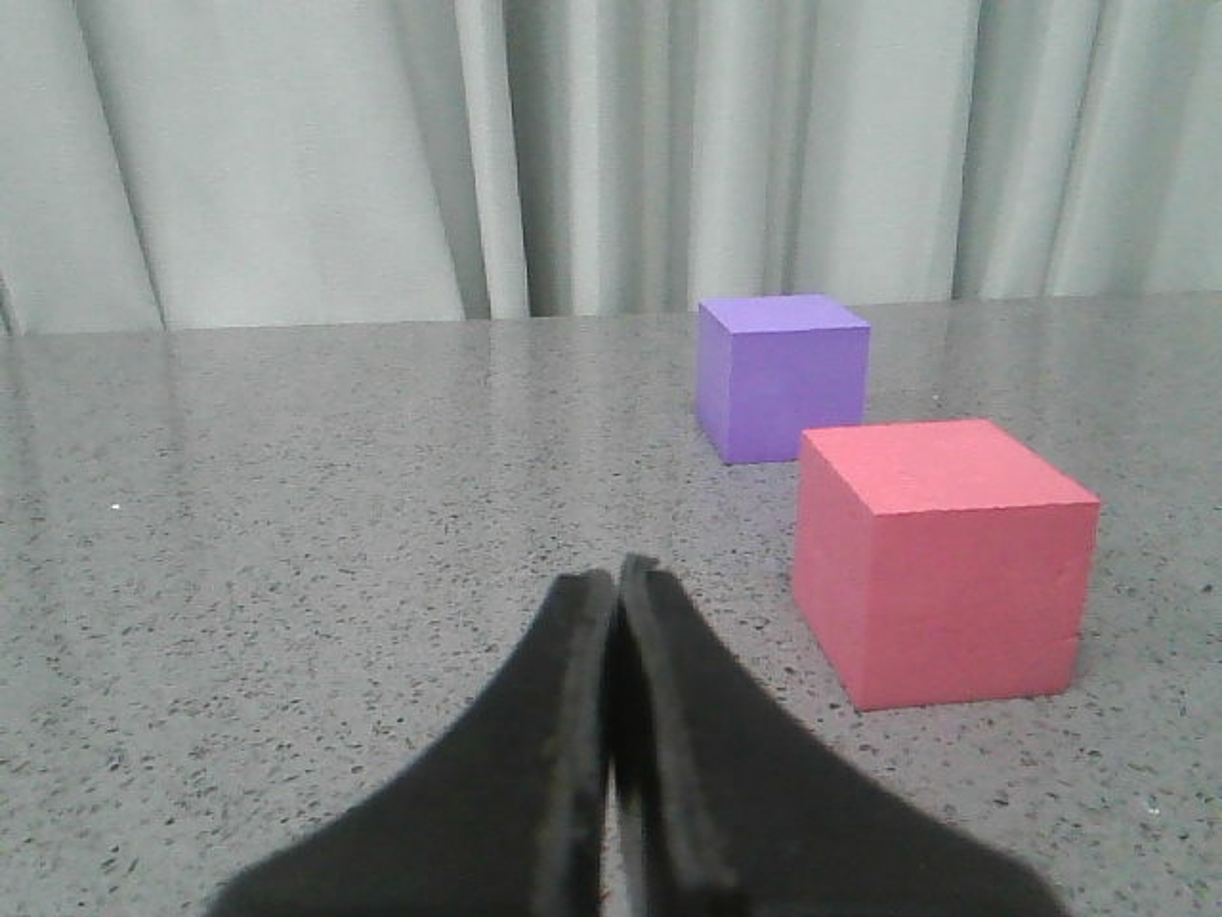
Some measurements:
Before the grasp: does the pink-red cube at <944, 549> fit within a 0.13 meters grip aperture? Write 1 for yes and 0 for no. 1
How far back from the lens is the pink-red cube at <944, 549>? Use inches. 9.3 inches
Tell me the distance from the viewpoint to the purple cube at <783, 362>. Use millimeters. 394 millimeters
